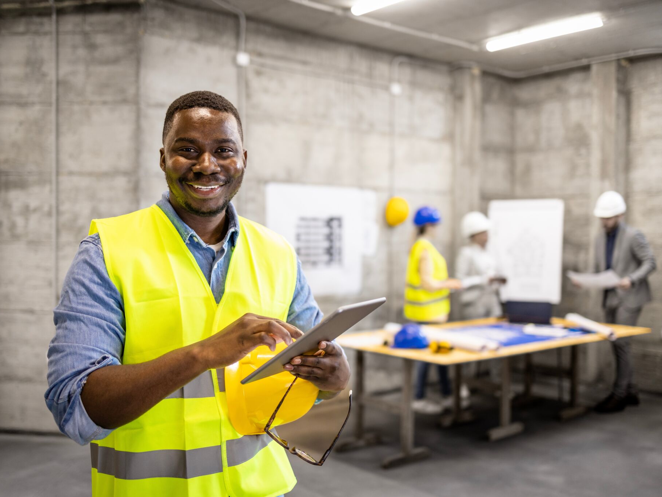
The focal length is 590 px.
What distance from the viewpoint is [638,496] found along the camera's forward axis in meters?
3.63

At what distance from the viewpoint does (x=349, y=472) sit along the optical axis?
4014mm

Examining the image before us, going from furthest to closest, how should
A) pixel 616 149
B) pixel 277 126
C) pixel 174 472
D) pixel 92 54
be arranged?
pixel 616 149 > pixel 277 126 > pixel 92 54 > pixel 174 472

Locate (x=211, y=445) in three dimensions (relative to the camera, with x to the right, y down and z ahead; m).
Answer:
(-0.26, 0.43, 1.30)

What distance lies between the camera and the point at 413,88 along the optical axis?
6353mm

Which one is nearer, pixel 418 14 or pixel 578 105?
pixel 418 14

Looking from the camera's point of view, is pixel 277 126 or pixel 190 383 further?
pixel 277 126

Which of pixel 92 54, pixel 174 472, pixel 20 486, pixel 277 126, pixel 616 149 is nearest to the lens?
pixel 174 472

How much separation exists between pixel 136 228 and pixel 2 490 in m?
3.26

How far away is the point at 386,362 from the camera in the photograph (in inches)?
246

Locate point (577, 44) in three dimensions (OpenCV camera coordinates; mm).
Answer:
(2446, -2025, 5831)

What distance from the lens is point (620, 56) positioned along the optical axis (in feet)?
20.2

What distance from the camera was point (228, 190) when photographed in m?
1.39

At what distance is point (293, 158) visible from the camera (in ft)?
17.8

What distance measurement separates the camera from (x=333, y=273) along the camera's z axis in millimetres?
5707

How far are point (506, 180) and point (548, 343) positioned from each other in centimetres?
316

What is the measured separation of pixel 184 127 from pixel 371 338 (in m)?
3.42

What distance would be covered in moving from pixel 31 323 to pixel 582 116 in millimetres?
5881

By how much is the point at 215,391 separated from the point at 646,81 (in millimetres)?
6429

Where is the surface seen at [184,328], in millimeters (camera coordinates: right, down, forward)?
(-308, 168, 1248)

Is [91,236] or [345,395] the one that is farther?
[345,395]

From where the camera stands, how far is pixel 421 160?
645 centimetres

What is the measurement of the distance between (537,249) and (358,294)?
2.06 m
